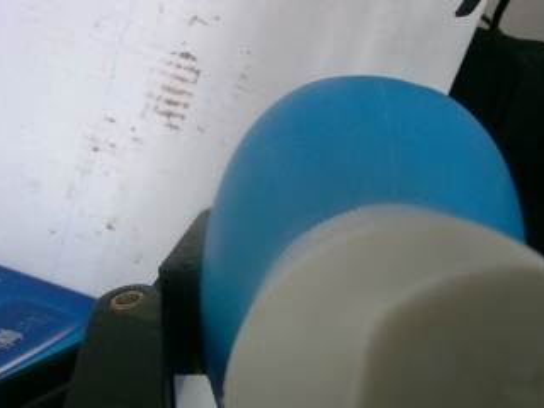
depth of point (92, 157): 36.9 cm
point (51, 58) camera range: 36.1 cm
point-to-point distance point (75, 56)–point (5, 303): 22.9 cm
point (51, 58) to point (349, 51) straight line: 27.9 cm
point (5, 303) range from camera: 33.2 cm
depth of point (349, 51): 33.9 cm
